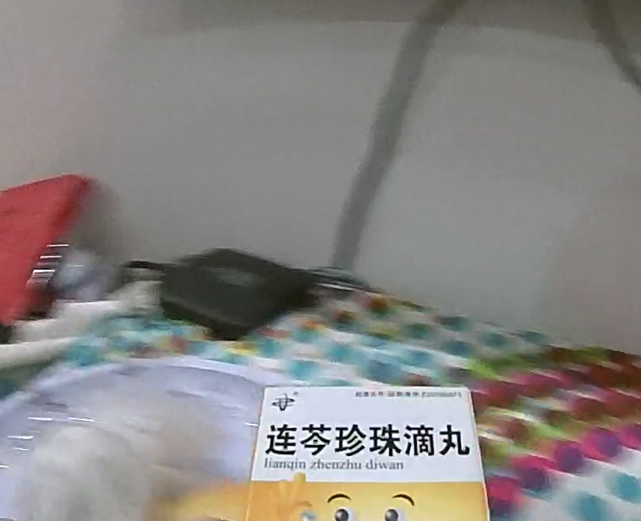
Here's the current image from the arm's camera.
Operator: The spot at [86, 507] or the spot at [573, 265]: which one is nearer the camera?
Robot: spot at [86, 507]
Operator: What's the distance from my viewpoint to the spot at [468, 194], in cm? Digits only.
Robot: 39.3
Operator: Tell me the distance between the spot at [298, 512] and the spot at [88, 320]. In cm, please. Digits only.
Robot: 33.1
